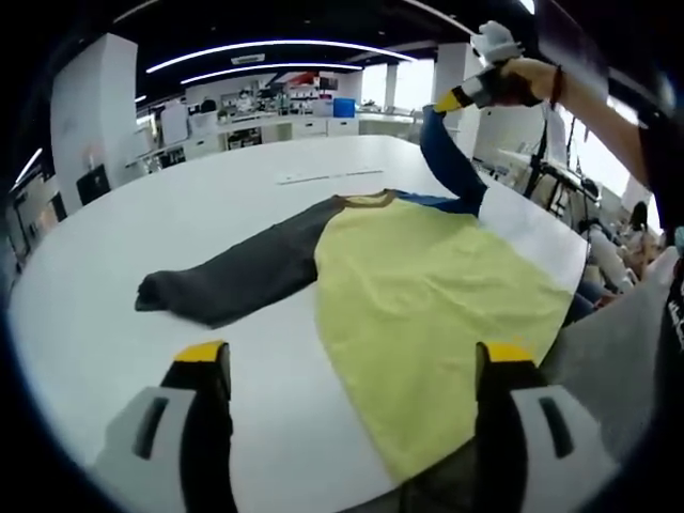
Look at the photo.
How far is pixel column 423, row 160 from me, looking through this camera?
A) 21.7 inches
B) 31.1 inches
B
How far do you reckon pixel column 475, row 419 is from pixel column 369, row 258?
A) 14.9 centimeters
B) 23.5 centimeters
B
